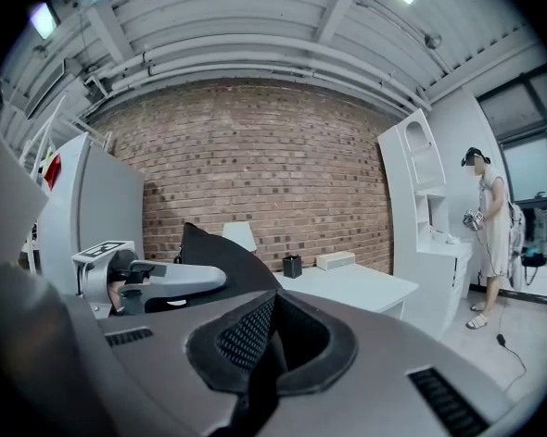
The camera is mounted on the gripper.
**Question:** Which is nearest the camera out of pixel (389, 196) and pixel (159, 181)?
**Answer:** Pixel (159, 181)

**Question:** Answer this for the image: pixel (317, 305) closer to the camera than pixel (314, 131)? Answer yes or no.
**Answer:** Yes

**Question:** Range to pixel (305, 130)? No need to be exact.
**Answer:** ~108 cm

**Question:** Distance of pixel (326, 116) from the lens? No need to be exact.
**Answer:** ~113 cm

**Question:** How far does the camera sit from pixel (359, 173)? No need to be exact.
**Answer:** ~114 cm

